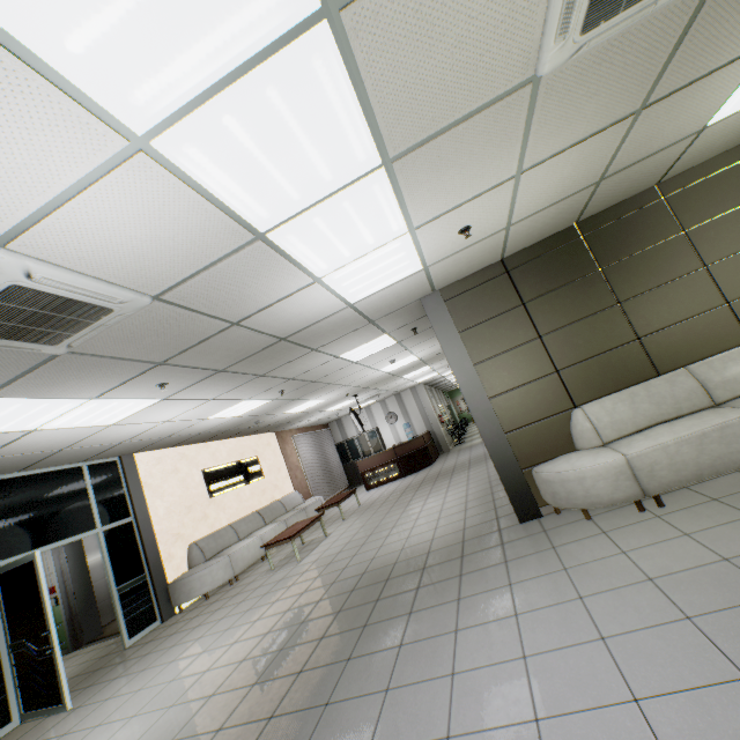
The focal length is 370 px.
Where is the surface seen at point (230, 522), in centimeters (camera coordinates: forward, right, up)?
(961, -362, -395)

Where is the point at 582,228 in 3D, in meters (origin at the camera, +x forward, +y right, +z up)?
(4.85, 2.78, 1.86)

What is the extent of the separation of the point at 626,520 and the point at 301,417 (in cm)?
1016

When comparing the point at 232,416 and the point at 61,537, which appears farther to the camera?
the point at 232,416

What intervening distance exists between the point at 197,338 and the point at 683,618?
4384mm

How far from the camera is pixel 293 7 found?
1.42 meters

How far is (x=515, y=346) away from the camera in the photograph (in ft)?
16.3

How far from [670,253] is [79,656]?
11723 millimetres

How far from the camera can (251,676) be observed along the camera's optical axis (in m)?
3.61

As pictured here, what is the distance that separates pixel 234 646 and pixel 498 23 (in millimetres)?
6172

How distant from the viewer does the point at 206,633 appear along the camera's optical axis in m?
5.41

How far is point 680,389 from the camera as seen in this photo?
4.24 metres

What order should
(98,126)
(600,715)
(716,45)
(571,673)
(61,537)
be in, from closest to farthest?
1. (98,126)
2. (600,715)
3. (571,673)
4. (716,45)
5. (61,537)

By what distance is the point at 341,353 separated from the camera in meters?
6.56

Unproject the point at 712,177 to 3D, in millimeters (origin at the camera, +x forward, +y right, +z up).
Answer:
(4500, 4170, 2341)

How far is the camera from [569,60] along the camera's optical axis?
84.4 inches

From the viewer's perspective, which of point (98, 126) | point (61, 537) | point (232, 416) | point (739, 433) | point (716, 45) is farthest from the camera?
point (232, 416)

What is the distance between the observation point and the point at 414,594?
395 centimetres

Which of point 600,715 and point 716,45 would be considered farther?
point 716,45

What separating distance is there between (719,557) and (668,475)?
3.81ft

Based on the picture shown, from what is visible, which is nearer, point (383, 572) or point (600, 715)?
point (600, 715)

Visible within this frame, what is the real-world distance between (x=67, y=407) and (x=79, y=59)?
406 cm

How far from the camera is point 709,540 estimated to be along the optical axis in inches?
113
